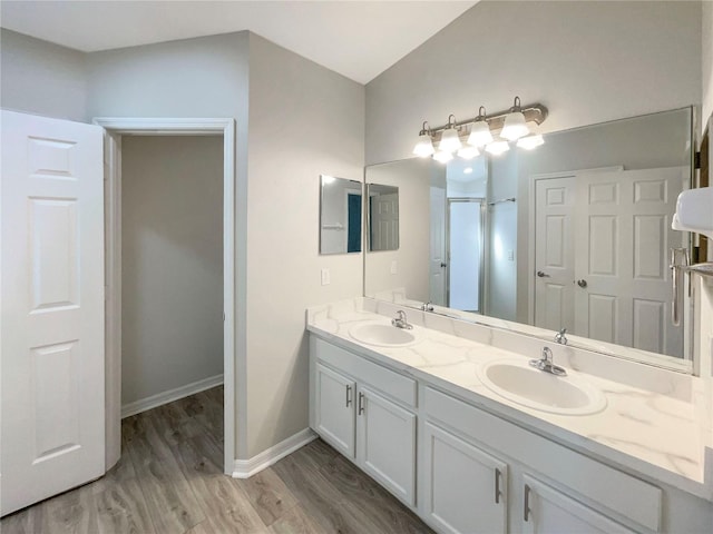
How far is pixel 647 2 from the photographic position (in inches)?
49.9

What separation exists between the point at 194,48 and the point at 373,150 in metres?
1.24

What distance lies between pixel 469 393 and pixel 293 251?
129 cm

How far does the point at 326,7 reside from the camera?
1.66 m

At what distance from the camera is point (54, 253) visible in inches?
64.6

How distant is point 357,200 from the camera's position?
7.91 ft

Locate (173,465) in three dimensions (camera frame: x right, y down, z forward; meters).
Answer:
(-1.10, 1.20, 1.95)

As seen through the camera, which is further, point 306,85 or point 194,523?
point 306,85

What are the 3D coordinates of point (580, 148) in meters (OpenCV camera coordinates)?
(1.02, -0.54, 1.47)

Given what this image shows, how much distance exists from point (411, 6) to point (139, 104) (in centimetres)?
158

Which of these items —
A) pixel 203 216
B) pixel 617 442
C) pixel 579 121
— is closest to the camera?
pixel 617 442

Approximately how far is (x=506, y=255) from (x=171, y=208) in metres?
2.52

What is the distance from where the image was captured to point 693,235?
1195 millimetres

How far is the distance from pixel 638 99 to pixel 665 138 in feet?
0.64

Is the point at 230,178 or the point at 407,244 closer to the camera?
the point at 230,178

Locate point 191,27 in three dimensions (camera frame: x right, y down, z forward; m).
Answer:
(-0.87, -1.26, 1.70)

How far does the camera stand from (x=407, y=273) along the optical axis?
7.46 feet

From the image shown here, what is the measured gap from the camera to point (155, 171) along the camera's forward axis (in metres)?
2.55

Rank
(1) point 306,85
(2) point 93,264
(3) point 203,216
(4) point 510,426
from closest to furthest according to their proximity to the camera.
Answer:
(4) point 510,426 < (2) point 93,264 < (1) point 306,85 < (3) point 203,216

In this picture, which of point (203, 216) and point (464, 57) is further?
point (203, 216)

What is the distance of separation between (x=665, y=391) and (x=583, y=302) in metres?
0.43

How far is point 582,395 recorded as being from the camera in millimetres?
1267

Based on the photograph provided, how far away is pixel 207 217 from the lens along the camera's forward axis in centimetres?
287
